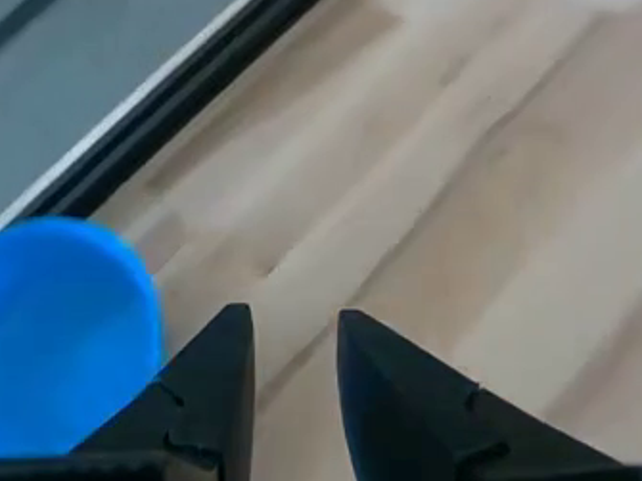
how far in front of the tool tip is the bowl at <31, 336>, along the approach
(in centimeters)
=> Approximately 18.0 centimeters.
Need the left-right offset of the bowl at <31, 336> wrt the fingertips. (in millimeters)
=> Around 118 millimeters left.
